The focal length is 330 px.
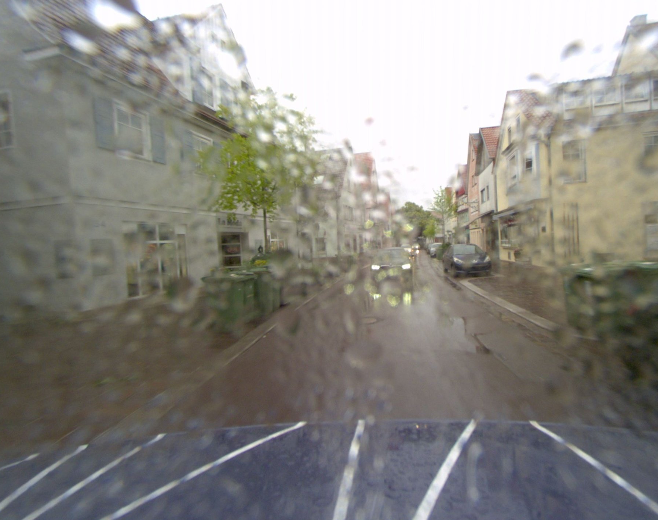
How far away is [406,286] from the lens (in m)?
14.7

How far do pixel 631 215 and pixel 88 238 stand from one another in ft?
64.3

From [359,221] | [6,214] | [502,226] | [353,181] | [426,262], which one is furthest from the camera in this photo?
[359,221]

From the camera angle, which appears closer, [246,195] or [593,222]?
[246,195]

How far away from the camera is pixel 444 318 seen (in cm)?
755

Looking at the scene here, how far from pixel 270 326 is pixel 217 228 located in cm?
686

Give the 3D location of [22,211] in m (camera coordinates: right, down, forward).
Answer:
(-7.31, -1.18, 8.89)

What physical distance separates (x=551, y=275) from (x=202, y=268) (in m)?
14.7

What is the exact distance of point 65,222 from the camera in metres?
8.47

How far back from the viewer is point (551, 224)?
14140 millimetres

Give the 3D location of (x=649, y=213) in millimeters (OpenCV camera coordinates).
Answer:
(13786, -2009, 12902)

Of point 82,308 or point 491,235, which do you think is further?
point 491,235

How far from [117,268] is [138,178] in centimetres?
259

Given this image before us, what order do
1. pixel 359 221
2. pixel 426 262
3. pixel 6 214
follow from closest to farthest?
pixel 6 214 < pixel 426 262 < pixel 359 221

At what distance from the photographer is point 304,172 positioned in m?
8.96

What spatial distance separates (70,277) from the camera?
28.0 ft

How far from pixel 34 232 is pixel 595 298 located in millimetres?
11849

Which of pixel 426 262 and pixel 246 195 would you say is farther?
pixel 426 262

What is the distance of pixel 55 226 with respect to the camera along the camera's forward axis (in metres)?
8.58

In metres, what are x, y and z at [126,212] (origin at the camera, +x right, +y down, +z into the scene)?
(-5.42, -1.31, 9.72)

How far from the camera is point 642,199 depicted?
42.8 feet

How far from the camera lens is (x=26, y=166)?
8662 mm

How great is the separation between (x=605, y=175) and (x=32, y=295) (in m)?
20.3
